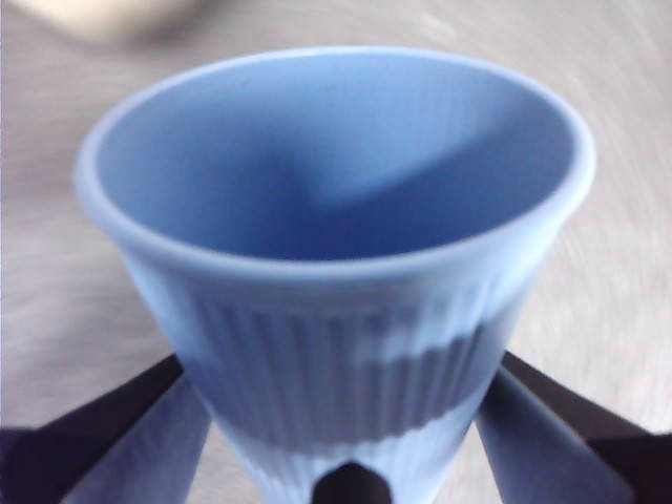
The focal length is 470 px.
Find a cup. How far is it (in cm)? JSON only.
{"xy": [334, 219], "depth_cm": 12.9}
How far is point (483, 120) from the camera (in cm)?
9.9
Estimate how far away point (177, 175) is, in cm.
9.7
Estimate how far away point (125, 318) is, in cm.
15.7
